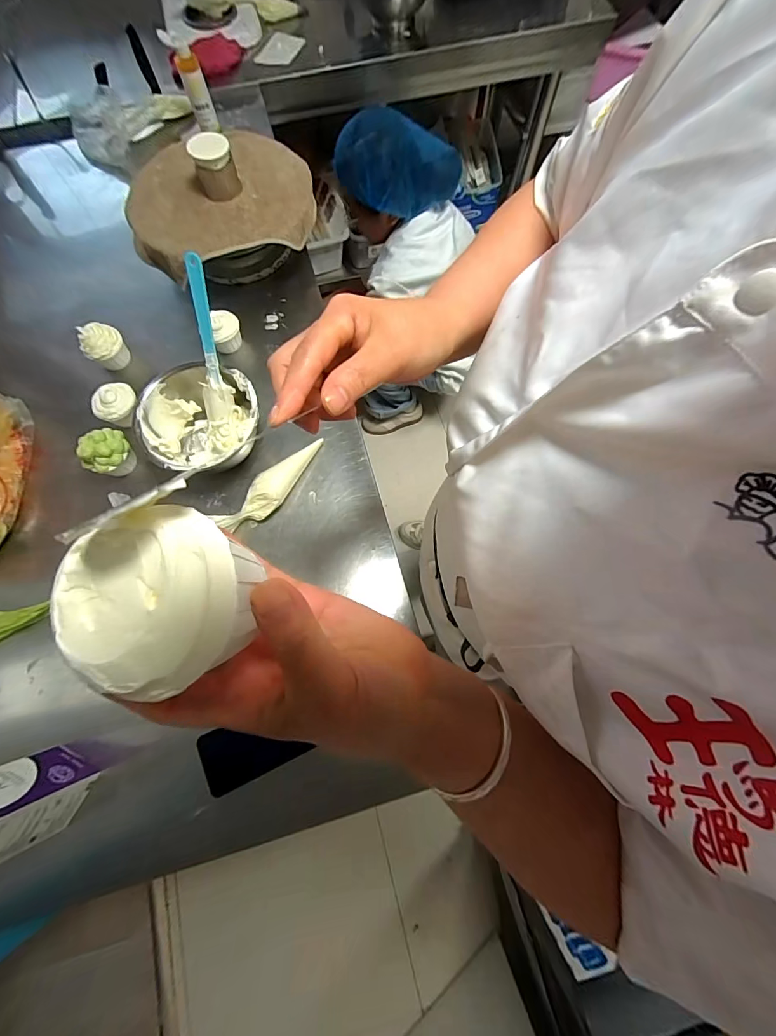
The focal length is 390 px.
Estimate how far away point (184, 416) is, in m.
0.568
